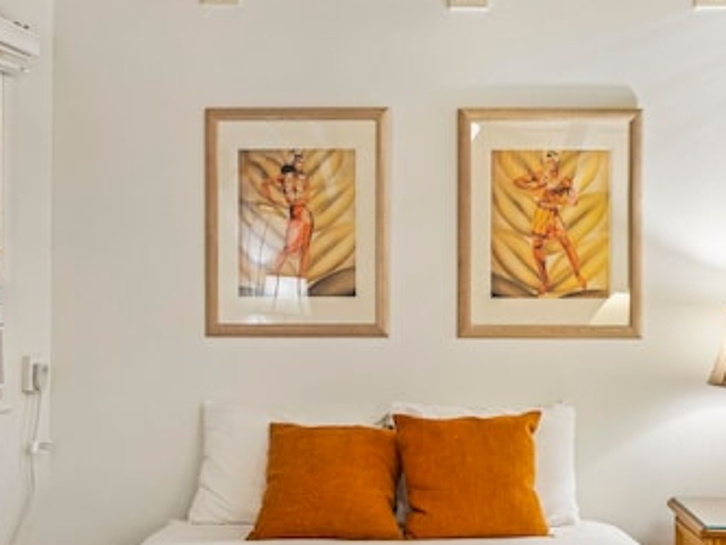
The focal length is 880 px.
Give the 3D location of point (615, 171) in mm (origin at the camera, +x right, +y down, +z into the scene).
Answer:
(880, -352, 3035)

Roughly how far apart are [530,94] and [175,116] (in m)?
1.25

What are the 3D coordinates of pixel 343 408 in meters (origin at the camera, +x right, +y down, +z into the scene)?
(-0.06, 0.47, 3.00)

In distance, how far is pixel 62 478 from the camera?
10.3ft

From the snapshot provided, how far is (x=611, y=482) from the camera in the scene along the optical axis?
9.80 feet

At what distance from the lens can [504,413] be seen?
2.88m

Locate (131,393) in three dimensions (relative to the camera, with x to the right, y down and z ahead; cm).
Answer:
(-80, 42, 313)

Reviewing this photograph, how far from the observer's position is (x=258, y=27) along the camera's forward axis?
3.16 meters

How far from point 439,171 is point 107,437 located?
4.87ft

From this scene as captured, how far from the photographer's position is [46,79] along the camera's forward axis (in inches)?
125

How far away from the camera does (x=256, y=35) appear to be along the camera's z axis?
316 centimetres

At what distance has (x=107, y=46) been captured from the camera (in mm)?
3205

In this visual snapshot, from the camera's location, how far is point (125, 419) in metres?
3.13

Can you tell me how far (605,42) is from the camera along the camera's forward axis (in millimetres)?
3085

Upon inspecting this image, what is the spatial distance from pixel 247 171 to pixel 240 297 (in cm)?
44

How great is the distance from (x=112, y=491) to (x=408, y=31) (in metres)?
1.91

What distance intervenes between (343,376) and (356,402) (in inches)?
4.0

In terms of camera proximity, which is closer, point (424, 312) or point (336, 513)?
point (336, 513)

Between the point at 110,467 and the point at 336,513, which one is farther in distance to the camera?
the point at 110,467

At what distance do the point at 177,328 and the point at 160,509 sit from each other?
2.08 feet

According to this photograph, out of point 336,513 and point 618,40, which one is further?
point 618,40
